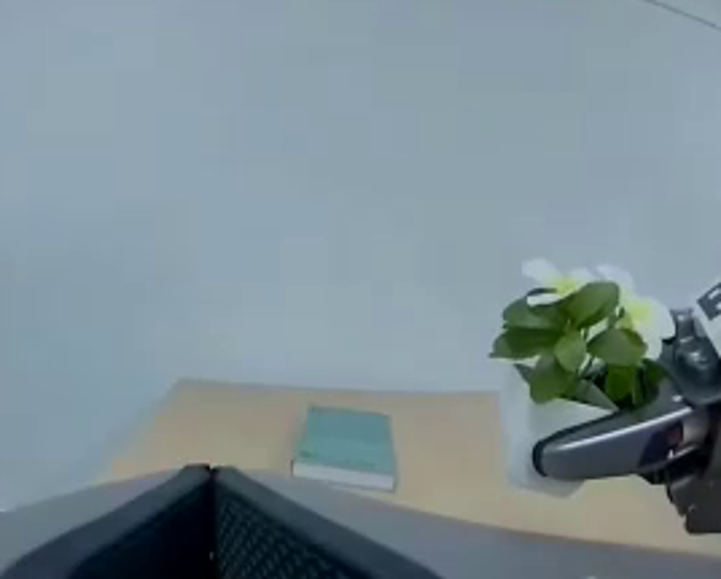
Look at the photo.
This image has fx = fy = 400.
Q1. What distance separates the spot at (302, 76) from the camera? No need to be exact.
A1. About 109cm.

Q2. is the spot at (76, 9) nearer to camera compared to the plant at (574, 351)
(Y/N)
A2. N.

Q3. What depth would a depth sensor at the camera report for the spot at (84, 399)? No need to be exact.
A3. About 102cm.

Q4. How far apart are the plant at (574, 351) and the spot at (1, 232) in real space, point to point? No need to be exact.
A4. About 141cm.

